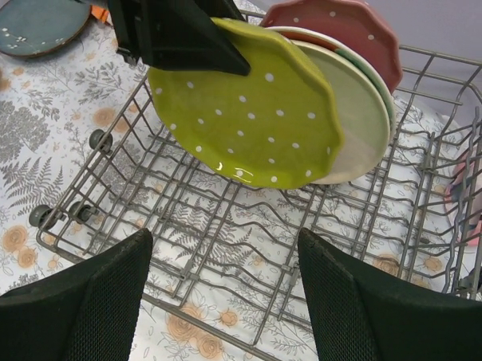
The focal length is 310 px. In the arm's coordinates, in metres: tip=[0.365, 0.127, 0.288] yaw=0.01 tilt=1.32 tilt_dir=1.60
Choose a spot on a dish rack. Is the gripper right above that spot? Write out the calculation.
Dish rack: at (225, 234)
Spot straight below the gripper: (246, 301)
Error right in the image ≈ -0.027 m
Error up in the image ≈ 0.090 m
Image right, in the arm's axes = (cos(yaw), sin(yaw)) = (cos(0.01), sin(0.01)) = (1.000, 0.010)
Image up, in the arm's axes = (-sin(yaw), cos(yaw)) = (-0.010, 1.000)
Move = error right × image right + error up × image up = -0.027 × (1.000, 0.010) + 0.090 × (-0.010, 1.000) = (-0.028, 0.090) m
Goal = tip + move = (0.365, 0.127) + (-0.028, 0.090) = (0.337, 0.217) m
Distance to move = √((-0.028)² + 0.090²) = 0.094 m
Lined up (within 0.02 m)? 0.094 ≥ 0.02, so no
